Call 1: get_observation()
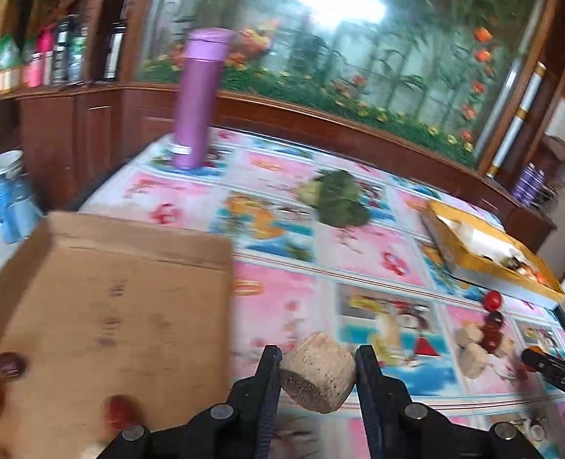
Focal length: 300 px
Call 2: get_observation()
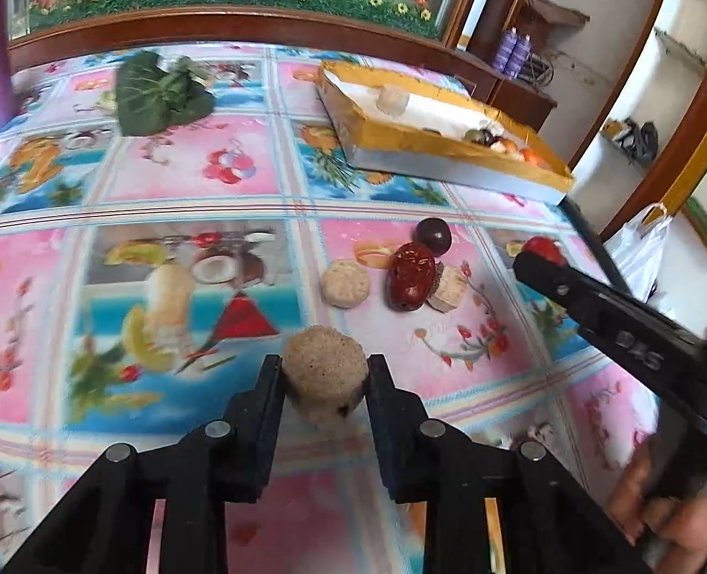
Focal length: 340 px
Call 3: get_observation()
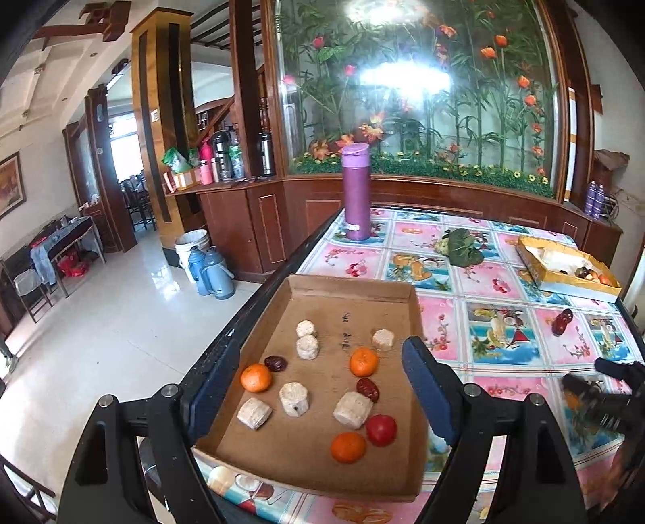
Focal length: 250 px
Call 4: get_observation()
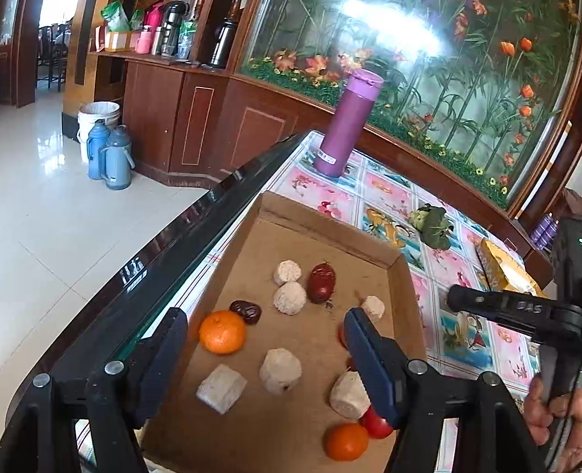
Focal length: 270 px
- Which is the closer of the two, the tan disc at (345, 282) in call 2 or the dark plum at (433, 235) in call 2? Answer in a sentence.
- Comparing the tan disc at (345, 282) in call 2 with the dark plum at (433, 235) in call 2, the nearer to the camera is the tan disc.
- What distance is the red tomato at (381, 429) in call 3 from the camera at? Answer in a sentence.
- The camera depth at the red tomato at (381, 429) in call 3 is 19.1 cm.
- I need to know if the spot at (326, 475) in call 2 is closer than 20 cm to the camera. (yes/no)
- yes
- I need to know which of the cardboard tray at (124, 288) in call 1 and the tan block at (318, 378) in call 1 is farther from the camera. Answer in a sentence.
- Comparing how far the cardboard tray at (124, 288) in call 1 and the tan block at (318, 378) in call 1 are from the camera, the farther is the cardboard tray.
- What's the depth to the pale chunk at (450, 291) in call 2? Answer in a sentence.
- The pale chunk at (450, 291) in call 2 lies at roughly 18.6 cm from the camera.
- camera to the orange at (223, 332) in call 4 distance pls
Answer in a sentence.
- As far as I can tell, the orange at (223, 332) in call 4 is 18.6 cm from the camera.
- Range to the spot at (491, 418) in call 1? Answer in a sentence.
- From the lens, the spot at (491, 418) in call 1 is about 19.3 cm away.
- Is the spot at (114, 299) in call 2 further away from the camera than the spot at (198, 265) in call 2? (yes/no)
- no
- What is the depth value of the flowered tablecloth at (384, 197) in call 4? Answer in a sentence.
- The distance from the camera to the flowered tablecloth at (384, 197) in call 4 is 56.9 cm.
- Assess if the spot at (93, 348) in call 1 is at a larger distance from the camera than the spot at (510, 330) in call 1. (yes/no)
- no
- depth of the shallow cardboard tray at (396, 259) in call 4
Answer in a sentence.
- The distance from the camera to the shallow cardboard tray at (396, 259) in call 4 is 35.3 cm.
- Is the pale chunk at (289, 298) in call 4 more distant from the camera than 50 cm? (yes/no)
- no
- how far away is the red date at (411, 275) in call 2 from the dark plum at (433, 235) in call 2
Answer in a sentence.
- Taking depth into account, the dark plum at (433, 235) in call 2 and the red date at (411, 275) in call 2 are 4.9 cm apart.
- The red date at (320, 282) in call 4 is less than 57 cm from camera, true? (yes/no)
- yes
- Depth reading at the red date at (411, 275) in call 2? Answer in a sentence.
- The red date at (411, 275) in call 2 appears at a camera distance of 18.4 cm.
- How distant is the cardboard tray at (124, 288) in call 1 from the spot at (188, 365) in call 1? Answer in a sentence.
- The direct distance between the spot at (188, 365) in call 1 and the cardboard tray at (124, 288) in call 1 works out to 9.4 cm.
